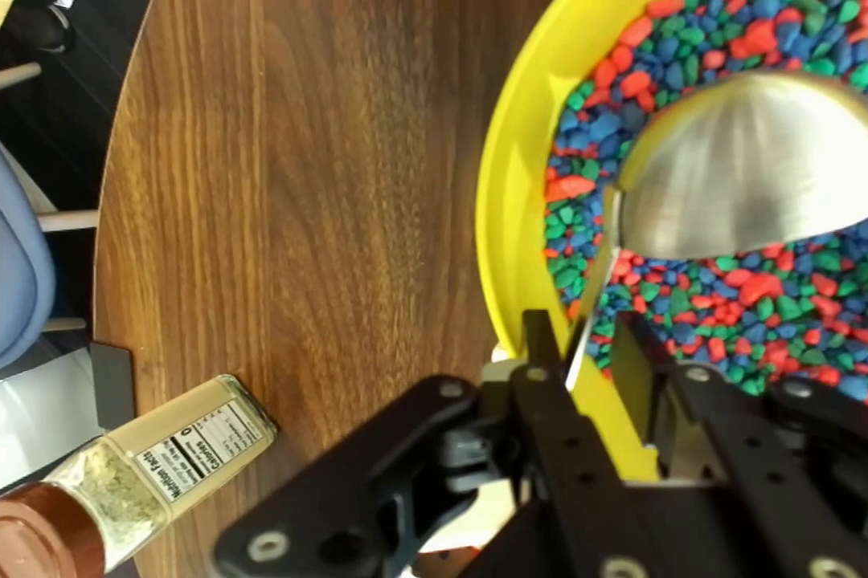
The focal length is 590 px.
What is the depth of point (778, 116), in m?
0.12
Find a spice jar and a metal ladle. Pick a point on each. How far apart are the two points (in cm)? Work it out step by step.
Spice jar: pixel (69, 524), depth ≈ 19.7 cm
Metal ladle: pixel (765, 163), depth ≈ 12.6 cm
Offset across the image ≈ 22.3 cm
Depth offset = 19.7 - 12.6 = 7.1 cm
Straight-line distance = √(offset across the image² + depth offset²) = √(22.3² + 7.1²) = 23.4 cm
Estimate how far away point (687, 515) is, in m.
0.09
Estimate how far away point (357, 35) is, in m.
0.23
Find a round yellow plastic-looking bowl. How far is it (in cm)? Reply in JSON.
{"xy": [579, 26], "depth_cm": 15.7}
